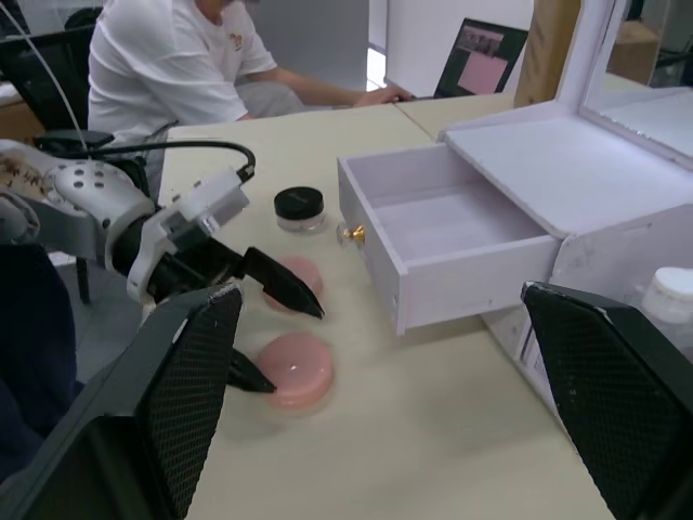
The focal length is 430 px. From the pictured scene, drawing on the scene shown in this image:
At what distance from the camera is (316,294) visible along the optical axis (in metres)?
0.360

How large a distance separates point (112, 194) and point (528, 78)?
0.510 meters

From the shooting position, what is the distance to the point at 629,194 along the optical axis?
252 mm

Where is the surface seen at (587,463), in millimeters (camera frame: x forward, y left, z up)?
(79, -45, -39)

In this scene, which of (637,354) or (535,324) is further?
(535,324)

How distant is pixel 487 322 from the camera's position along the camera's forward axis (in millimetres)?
322

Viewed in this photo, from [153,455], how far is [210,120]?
94.1 cm

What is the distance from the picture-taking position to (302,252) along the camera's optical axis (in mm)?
415

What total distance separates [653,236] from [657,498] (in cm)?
22.5

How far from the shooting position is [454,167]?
348 millimetres

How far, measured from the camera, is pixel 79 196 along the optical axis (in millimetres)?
285

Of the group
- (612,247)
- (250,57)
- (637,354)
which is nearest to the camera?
(637,354)

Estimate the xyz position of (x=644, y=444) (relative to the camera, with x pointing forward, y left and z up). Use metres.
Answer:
(0.064, -0.045, -0.029)

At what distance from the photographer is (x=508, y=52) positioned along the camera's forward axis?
0.983m

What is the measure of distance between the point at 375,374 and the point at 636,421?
0.243m

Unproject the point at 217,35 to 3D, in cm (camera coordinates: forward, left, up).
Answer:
(92.7, 28.9, 48.5)

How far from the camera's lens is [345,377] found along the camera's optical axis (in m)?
0.298

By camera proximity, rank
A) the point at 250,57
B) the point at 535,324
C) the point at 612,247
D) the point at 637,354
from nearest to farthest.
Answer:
the point at 637,354 → the point at 535,324 → the point at 612,247 → the point at 250,57

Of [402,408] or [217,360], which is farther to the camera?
[402,408]

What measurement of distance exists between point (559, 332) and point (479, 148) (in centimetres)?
25.4

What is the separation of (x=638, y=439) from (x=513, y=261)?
0.592ft

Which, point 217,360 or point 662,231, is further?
point 662,231

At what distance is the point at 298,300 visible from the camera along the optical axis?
33.3cm
